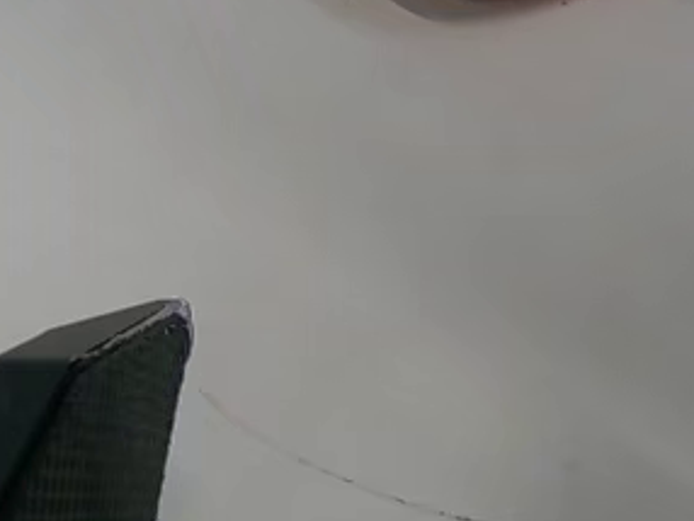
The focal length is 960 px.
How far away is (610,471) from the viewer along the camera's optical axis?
0.449 ft

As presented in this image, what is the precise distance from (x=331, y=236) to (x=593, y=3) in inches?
3.40

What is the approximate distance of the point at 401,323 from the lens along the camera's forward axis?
15.3cm

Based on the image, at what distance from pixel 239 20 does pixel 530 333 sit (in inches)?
3.71

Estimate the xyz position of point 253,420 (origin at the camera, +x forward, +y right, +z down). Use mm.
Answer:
(143, -13, 23)

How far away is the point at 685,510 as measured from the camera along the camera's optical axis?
13.2 cm

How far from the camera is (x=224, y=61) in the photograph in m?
0.19

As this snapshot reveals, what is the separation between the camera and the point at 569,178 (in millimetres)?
174

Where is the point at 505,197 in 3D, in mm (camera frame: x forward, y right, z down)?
(170, 29, -11)

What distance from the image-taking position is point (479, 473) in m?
0.14

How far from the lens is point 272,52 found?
195 millimetres

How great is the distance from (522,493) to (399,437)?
0.065ft

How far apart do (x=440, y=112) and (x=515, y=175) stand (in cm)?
2.1

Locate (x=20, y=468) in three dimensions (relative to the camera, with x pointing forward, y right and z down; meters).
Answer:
(0.066, -0.022, 0.014)

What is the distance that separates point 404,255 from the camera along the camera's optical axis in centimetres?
16.2

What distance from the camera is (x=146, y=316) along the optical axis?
0.10 metres

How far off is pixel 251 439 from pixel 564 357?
0.05 metres
